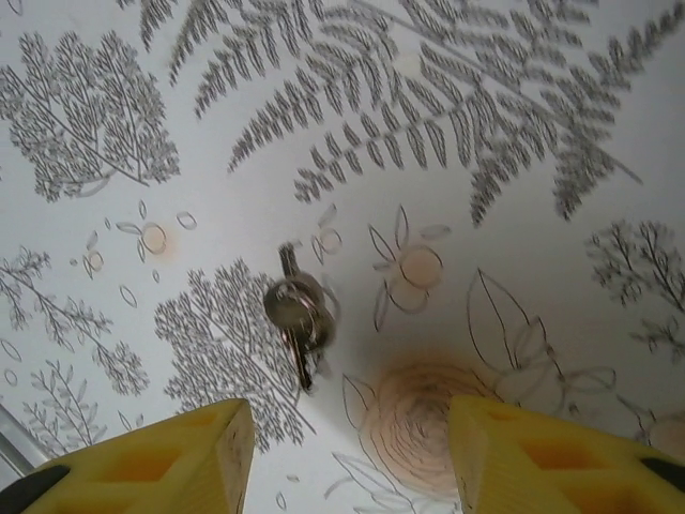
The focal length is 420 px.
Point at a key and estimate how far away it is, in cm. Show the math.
Position in the image: (298, 322)
Opposite edges: (276, 327), (324, 305)
Span in pixels = √((324 − 276)² + (327 − 305)²) = 53 px
Real span ≈ 1.4 cm
Depth = focal length × real span ÷ span in pixels = 420 × 1.4 ÷ 53 = 11.1 cm
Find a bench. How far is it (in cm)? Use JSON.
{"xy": [557, 246], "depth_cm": 9.4}
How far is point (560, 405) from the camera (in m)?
0.099
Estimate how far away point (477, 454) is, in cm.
7.6
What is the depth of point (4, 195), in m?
0.144
